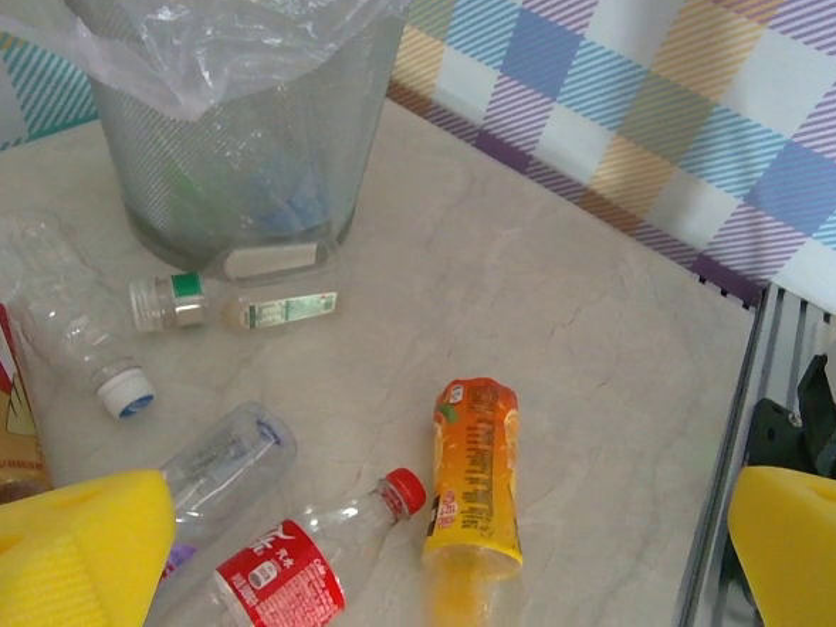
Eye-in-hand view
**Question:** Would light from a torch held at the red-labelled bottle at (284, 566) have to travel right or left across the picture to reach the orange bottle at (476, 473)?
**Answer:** right

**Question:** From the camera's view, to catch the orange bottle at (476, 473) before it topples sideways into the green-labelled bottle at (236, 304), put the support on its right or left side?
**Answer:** left

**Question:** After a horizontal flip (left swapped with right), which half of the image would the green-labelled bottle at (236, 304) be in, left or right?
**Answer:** right

